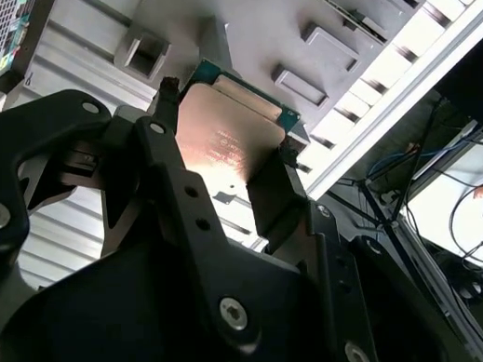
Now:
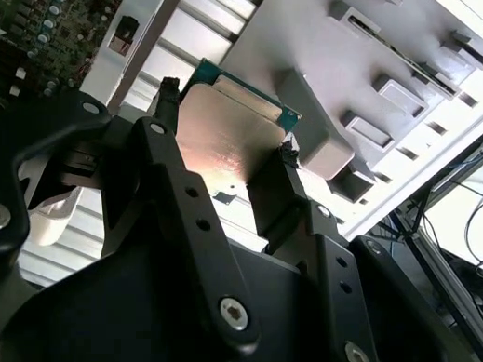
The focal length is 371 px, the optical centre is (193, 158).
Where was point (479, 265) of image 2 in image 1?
[465, 257]
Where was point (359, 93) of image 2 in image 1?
[288, 45]
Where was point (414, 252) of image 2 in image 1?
[393, 241]
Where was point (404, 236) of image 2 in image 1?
[383, 225]
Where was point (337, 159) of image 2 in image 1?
hidden
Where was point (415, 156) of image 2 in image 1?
[357, 119]
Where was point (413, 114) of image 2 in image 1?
[347, 68]
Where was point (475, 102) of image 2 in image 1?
[415, 57]
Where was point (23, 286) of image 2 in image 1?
on the gripper
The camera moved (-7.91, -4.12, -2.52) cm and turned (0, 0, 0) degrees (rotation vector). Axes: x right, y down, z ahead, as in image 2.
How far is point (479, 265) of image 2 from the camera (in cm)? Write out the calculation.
Match in image 1: (465, 257)
Lens distortion: too large to triangulate
Depth by eye ≈ 157.0 cm
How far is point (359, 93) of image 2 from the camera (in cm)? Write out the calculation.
Match in image 1: (288, 45)
Lens distortion: small
Without the rotation = (288, 45) rotated by (0, 0, 0) degrees = (288, 45)
Disparity in x = 288 − 359 = -71 px
Pixels from centre = 288 − 193 = 95 px
Depth = (focal length × move right − pixels from centre × move ahead) / disparity = (371 × (-7.91) − 95 × (-2.52)) / (-71) = (-2934.61 − (-239.4)) / (-71) = -2695.21 / (-71) = 38.0 cm
